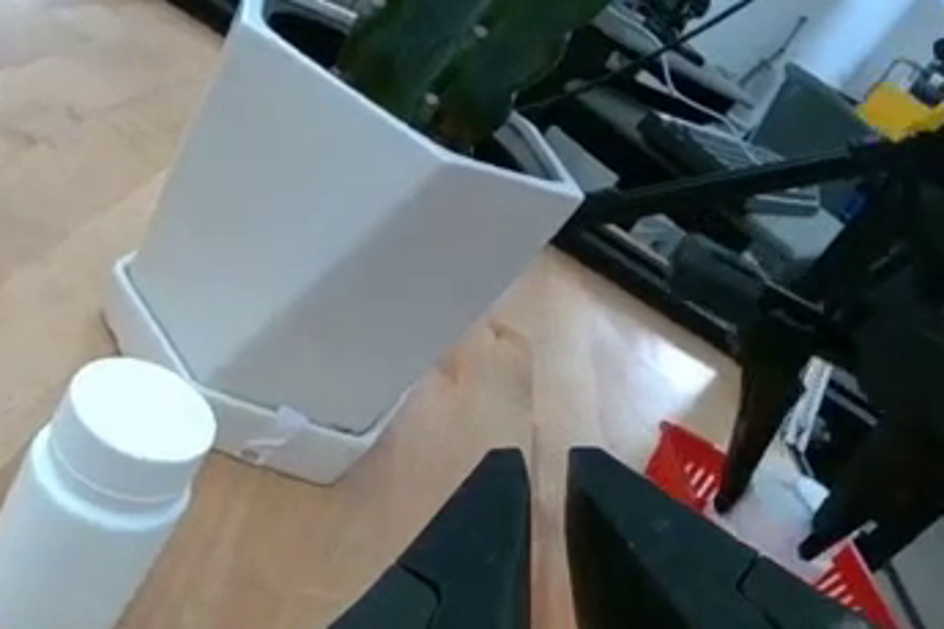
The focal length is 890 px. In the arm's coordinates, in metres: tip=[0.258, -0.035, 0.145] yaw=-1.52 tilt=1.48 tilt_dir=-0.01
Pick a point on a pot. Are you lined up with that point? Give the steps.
Pot: at (370, 231)
Spot straight below the gripper: below the picture
Offset right in the picture ≈ -0.015 m
Offset up in the picture ≈ 0.166 m
Picture right, in the arm's axes = (cos(yaw), sin(yaw)) = (cos(-1.52), sin(-1.52)) = (0.051, -0.999)
Picture up, in the arm's axes = (-sin(yaw), cos(yaw)) = (0.999, 0.051)
Move = offset right * picture right + offset up * picture up = -0.015 * (0.051, -0.999) + 0.166 * (0.999, 0.051) = (0.165, 0.023) m
Goal = tip + move = (0.258, -0.035) + (0.165, 0.023) = (0.423, -0.012) m
Distance to move = sqrt(0.165^2 + 0.023^2) = 0.167 m
Lined up (within 0.02 m)? 0.167 >= 0.02, so no
